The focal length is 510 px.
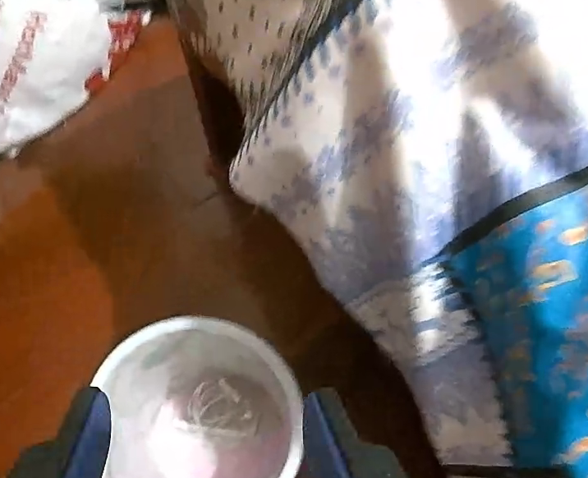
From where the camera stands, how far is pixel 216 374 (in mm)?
518

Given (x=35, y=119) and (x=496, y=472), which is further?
(x=35, y=119)

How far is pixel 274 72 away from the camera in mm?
250

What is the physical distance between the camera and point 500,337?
213 millimetres

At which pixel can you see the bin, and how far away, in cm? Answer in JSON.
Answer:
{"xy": [199, 323], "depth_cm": 40.6}

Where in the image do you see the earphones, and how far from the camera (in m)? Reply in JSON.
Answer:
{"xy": [221, 403], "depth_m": 0.527}

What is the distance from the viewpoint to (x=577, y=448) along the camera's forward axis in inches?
7.06

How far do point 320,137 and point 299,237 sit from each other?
0.065 m

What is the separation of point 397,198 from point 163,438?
16.88 inches

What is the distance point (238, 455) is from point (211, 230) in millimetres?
287

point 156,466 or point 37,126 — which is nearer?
point 156,466

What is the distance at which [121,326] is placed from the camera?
0.597 metres

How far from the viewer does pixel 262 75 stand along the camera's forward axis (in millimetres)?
263

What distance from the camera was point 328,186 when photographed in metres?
0.240

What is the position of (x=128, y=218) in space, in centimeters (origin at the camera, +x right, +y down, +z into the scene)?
(-22.1, -2.9, 65.7)

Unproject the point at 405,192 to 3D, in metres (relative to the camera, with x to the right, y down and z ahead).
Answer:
(0.048, -0.020, 0.215)

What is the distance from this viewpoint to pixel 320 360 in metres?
0.585

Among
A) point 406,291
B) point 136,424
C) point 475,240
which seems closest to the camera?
point 475,240

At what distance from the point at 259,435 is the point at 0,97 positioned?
0.586 metres
